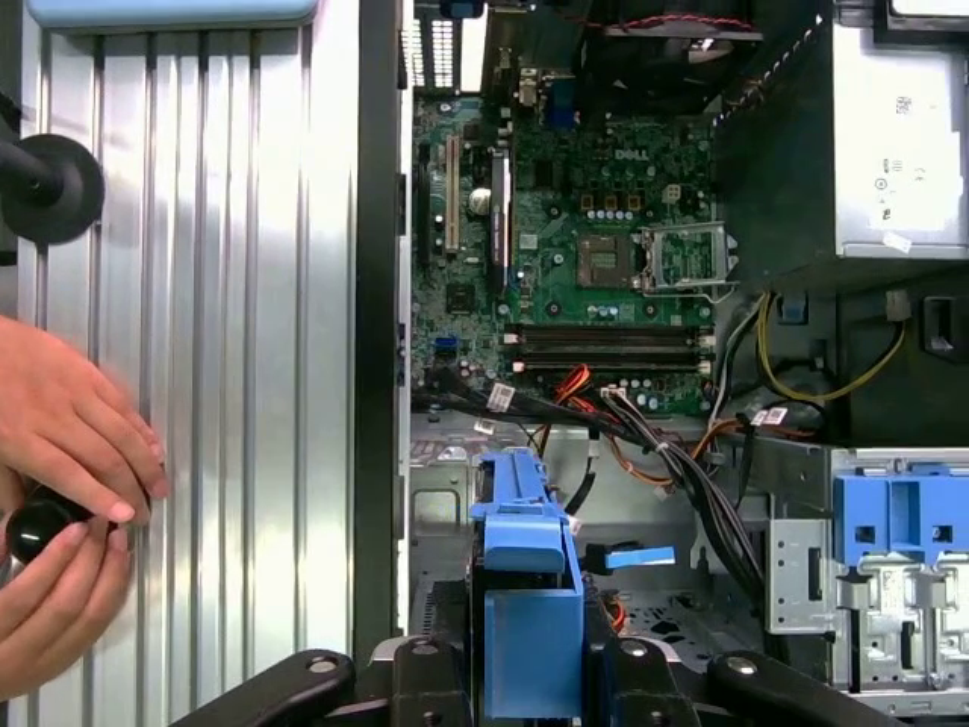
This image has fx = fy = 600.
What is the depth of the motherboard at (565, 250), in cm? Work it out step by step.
Physical span ≈ 20.5 cm
Opposite edges: (553, 387), (577, 123)
Span in the image = √((577 - 553)² + (387 - 123)²) = 265 px
Distance from the camera = focal length · physical span / span in the image = 600 · 20.5 / 265 = 46.4 cm
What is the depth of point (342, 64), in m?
0.471
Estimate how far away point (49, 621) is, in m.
0.383
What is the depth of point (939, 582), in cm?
31.9
